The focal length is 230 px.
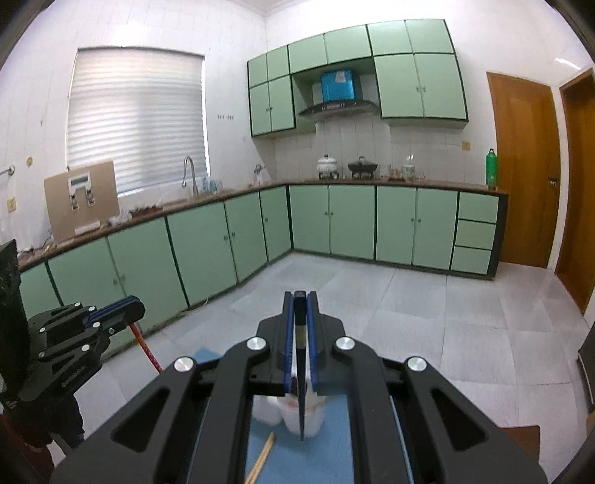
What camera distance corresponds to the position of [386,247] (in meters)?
1.97

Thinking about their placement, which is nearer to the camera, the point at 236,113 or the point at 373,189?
the point at 373,189

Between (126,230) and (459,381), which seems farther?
(126,230)

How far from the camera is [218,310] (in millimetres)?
1578

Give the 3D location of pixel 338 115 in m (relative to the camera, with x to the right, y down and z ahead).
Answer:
(0.423, -1.317, 2.146)

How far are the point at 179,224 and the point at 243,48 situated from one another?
2373mm

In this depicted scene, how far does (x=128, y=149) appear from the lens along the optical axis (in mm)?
1411

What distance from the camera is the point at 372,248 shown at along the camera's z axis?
2.06 meters

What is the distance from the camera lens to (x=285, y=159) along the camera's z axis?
2.85 m

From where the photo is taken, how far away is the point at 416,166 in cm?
201.3

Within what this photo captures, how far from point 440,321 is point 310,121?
2.30m

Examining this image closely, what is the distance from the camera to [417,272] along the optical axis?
1.83 meters

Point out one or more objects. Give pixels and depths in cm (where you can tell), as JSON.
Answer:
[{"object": "dark chopstick", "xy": [300, 373]}, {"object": "white containers", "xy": [287, 411], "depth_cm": 28.2}, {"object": "blue mat", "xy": [336, 449]}]

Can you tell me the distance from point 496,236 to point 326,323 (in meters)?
2.01

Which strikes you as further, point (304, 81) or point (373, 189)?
point (304, 81)

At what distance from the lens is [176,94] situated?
163.3 cm

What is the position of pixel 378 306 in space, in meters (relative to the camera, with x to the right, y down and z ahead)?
(0.555, 0.438, 1.479)

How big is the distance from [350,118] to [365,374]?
2620mm
